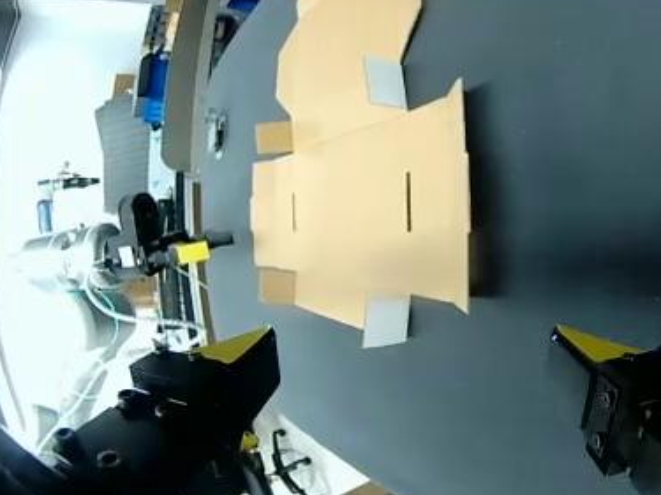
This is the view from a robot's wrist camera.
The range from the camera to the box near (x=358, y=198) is 32.3 centimeters.
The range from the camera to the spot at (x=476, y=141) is 21.3 centimeters.
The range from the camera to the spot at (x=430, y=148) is 24.4 centimeters.
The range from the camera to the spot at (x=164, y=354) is 8.8 centimeters.
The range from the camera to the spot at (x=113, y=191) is 279.9 centimeters.
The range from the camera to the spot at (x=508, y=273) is 20.2 centimeters.
